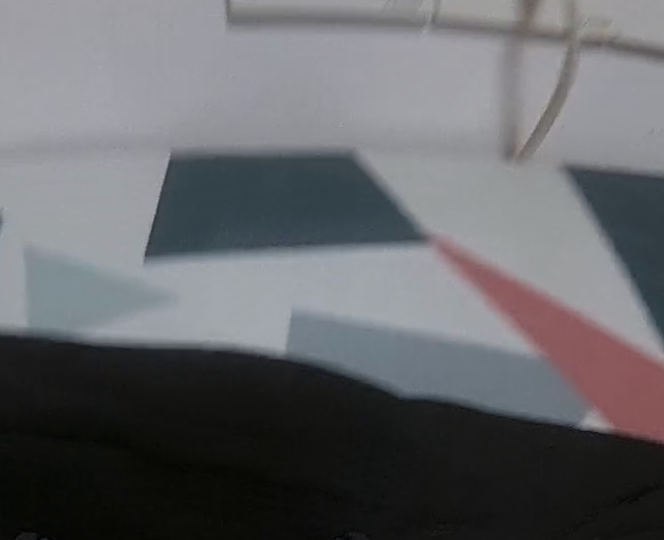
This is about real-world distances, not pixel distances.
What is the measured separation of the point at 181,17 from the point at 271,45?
0.122 ft

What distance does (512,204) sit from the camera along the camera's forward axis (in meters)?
0.34

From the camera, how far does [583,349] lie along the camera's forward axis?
0.912 feet

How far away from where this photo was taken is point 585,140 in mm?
328

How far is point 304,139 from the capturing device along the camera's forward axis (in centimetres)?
31.3

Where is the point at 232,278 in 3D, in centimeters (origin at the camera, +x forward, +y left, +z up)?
(30.1, 4.0, -0.3)

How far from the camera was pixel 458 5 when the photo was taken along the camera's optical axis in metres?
0.29

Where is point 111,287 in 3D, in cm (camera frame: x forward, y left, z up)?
(29.2, 8.8, -0.6)

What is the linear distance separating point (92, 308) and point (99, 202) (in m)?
0.06

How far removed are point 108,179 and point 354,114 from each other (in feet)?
0.36

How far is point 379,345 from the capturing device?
0.28 m

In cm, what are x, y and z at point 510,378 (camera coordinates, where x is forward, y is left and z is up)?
(26.4, -6.5, -3.7)

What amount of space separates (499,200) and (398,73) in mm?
79

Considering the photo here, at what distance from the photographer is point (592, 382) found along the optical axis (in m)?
0.26

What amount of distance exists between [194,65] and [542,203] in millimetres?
168

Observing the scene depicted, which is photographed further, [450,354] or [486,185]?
[486,185]

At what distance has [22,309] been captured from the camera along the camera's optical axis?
279 millimetres

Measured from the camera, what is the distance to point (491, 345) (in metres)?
0.28

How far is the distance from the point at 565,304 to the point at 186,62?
0.589ft
